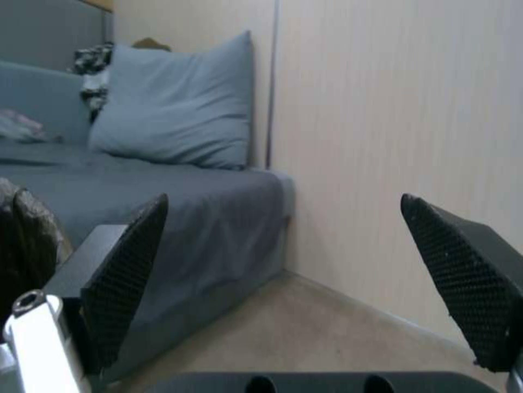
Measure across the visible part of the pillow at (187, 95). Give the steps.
Actual span ≈ 61.3 cm
Opposite edges: (108, 89), (252, 101)
Apparent span = √((252 − 108)² + (101 − 89)²) = 144 px
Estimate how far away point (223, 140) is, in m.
0.978
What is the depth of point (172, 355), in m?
0.660
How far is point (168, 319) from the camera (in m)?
0.632
